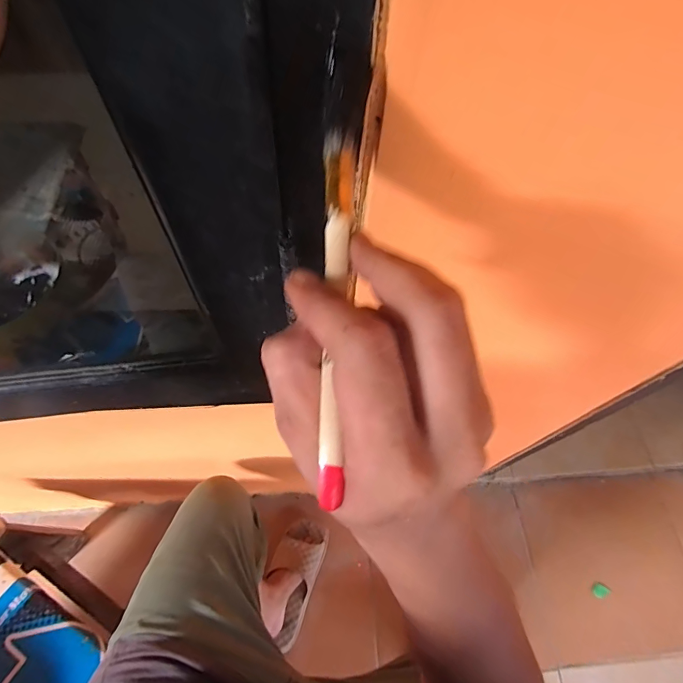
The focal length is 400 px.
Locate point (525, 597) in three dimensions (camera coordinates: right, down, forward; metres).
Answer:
(0.428, 0.595, 0.925)

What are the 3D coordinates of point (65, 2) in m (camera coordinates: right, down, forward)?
(-0.089, -0.109, 0.128)

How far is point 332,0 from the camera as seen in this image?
0.440ft

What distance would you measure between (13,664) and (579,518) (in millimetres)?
1152

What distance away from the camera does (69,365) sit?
348mm

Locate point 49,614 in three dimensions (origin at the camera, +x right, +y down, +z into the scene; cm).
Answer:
(-41.2, 38.6, 56.4)

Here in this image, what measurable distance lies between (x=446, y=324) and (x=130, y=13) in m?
0.144

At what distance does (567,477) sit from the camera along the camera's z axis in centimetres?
105.7

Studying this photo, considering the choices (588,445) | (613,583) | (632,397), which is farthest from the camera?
(588,445)

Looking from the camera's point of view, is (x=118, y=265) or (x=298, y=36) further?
(x=118, y=265)

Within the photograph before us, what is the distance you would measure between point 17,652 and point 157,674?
251 mm

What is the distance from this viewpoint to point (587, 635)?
916 millimetres

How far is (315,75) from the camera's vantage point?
152 millimetres

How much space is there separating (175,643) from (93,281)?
0.634 metres

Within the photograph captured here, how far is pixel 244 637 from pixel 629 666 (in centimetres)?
93.3

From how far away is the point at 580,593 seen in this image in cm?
95.0

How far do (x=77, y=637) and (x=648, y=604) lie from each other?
46.47 inches

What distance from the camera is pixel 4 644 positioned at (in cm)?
53.7

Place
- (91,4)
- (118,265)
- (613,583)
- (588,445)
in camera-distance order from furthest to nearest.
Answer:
(588,445)
(613,583)
(118,265)
(91,4)

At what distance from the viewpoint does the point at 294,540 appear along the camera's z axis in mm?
958

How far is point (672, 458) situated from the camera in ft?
3.643

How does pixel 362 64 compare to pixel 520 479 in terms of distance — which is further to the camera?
pixel 520 479

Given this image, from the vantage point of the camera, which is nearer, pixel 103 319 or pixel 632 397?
pixel 632 397
